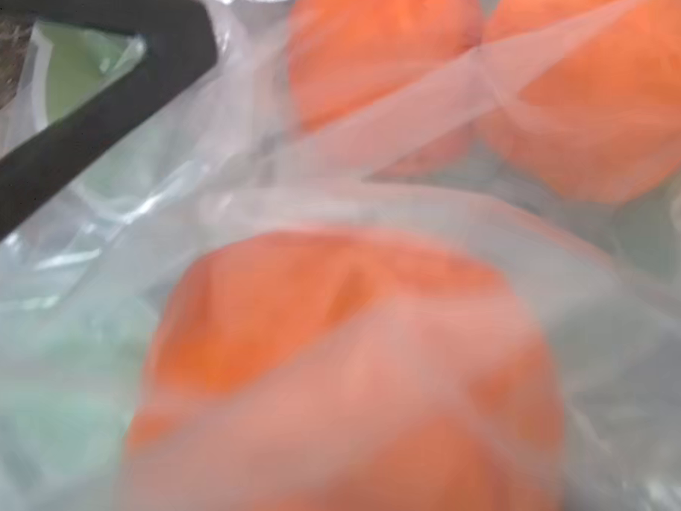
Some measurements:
distance from camera to the spot at pixel (39, 193)? -> 4.1 inches.
Is the spot at pixel (185, 49) nearer than 10 inches to the camera or not? -> Yes.
I'd like the distance from the camera to the spot at pixel (36, 174). -> 4.1 inches.
how far apart the spot at pixel (519, 507) and the spot at pixel (39, 193) -> 4.3 inches.
distance from camera to the spot at pixel (519, 507)? -> 3.6 inches.
Tell me if the spot at pixel (40, 10) is nearer to the camera than 2 inches. -> No.
At what distance from the camera does the spot at pixel (21, 208) appear? -> 4.0 inches.
If you stretched a string from the spot at pixel (21, 208) straight to the spot at pixel (185, 49), how long would it be? -> 1.9 inches.
